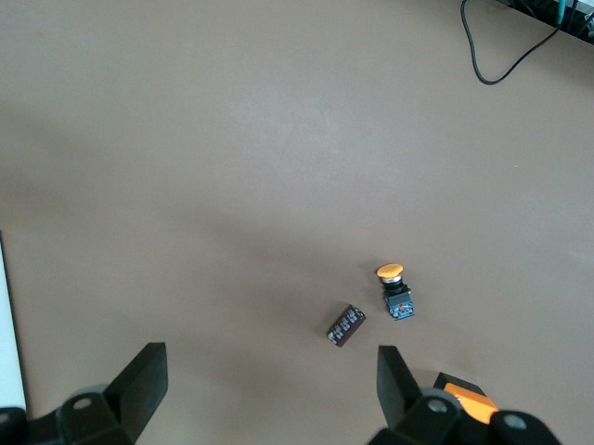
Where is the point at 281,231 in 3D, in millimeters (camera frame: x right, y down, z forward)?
(-27, 11, 556)

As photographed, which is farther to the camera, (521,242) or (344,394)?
(344,394)

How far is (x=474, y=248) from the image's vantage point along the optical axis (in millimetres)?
553

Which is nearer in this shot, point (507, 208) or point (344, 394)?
point (507, 208)

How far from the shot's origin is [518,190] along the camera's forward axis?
0.541m

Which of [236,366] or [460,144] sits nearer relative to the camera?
[460,144]

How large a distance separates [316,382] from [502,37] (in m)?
0.597

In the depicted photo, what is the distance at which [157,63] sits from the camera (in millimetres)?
530

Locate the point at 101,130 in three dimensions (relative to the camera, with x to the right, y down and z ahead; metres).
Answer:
(-0.301, -0.143, 0.543)

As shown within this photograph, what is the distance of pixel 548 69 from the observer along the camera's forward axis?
0.520 metres

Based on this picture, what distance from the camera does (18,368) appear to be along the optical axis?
579 mm

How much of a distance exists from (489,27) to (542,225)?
12.04 inches

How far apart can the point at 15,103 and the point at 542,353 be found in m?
0.911

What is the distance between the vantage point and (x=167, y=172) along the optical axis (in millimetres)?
549

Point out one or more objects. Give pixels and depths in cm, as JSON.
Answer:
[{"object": "orange box", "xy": [476, 404], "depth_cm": 51.8}]

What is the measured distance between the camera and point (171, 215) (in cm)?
55.6

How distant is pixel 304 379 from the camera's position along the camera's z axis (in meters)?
0.584

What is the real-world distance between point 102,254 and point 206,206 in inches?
7.31
